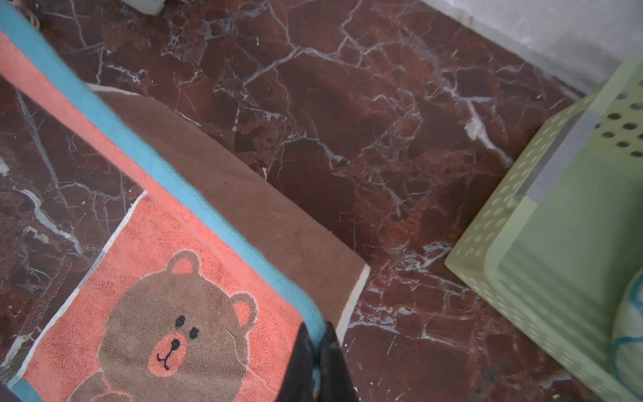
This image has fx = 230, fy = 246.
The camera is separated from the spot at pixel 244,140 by 27.1 centimeters.
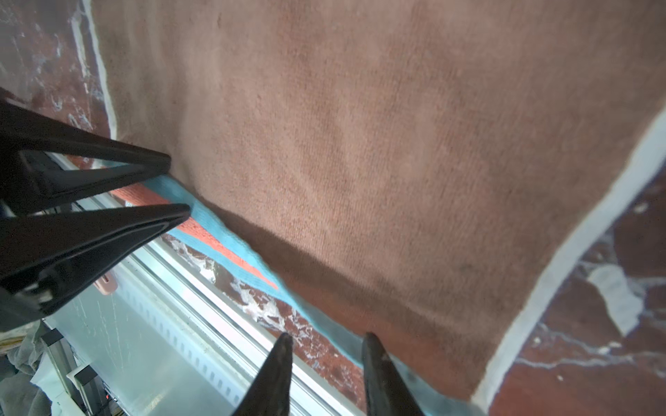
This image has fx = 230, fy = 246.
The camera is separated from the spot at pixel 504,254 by 9.1 centimeters.
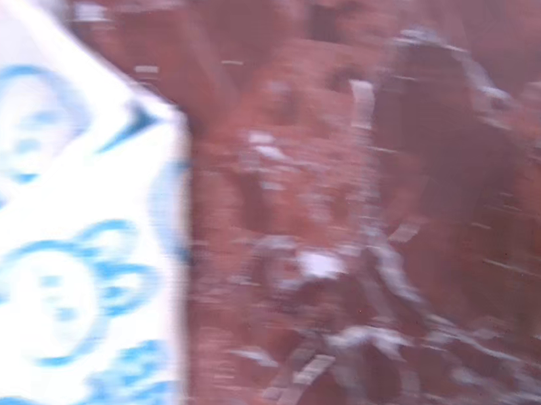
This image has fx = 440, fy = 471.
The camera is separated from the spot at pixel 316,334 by 23.0 centimeters.
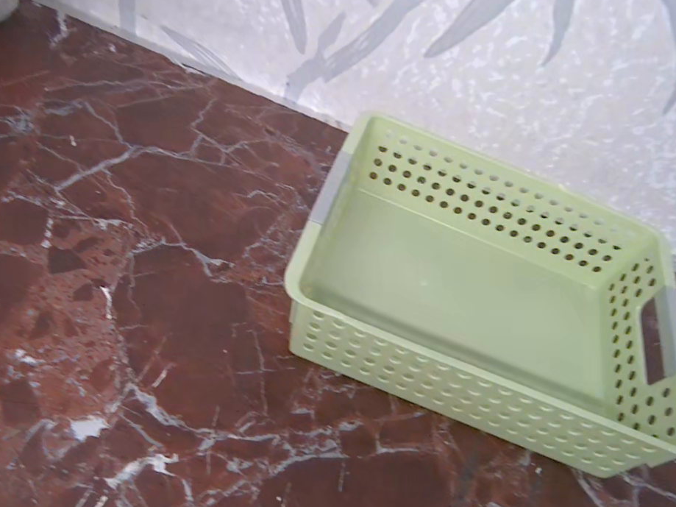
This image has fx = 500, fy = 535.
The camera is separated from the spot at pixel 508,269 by 48.6 centimeters.
